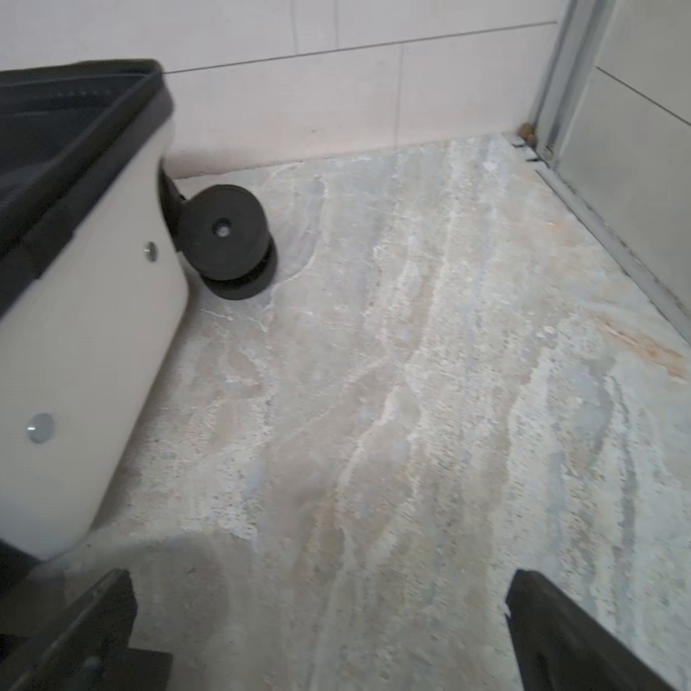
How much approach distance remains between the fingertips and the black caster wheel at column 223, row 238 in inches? 7.1
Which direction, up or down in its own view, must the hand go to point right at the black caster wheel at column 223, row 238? up
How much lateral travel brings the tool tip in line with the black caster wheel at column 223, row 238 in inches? left by 2.5
